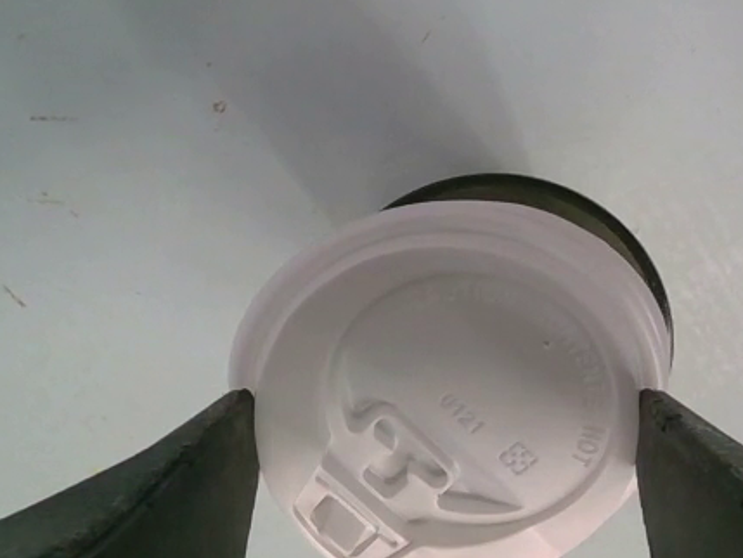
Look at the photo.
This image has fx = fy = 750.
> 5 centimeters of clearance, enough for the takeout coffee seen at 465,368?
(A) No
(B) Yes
A
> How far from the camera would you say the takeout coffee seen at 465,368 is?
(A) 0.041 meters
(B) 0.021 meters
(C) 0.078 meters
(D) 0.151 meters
D
